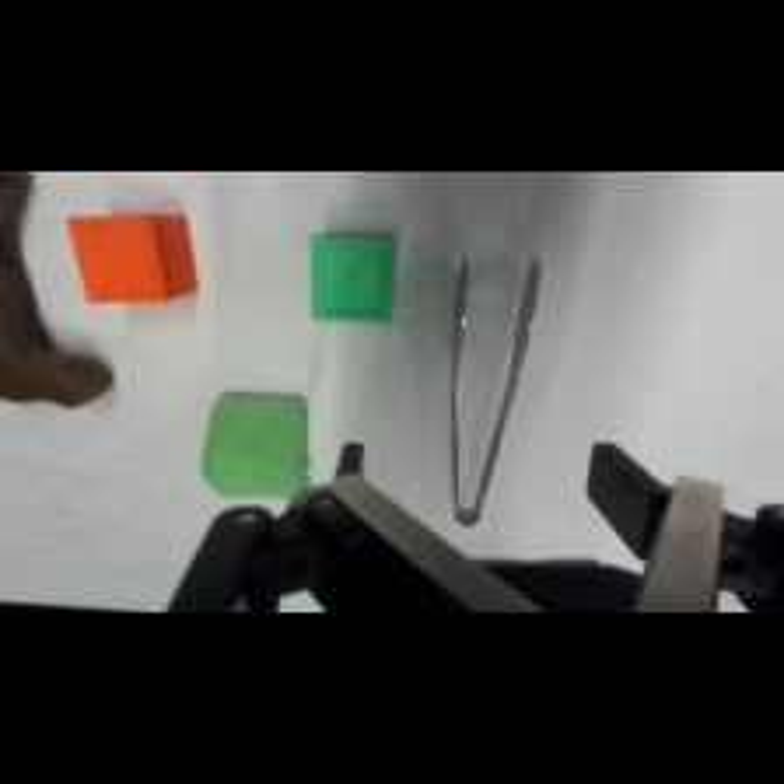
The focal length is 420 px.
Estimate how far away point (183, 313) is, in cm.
34.0
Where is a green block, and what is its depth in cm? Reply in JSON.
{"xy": [355, 278], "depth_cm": 28.2}
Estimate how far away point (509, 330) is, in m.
0.340
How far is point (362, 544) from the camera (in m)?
0.093
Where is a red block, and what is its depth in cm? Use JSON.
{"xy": [131, 257], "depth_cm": 28.0}
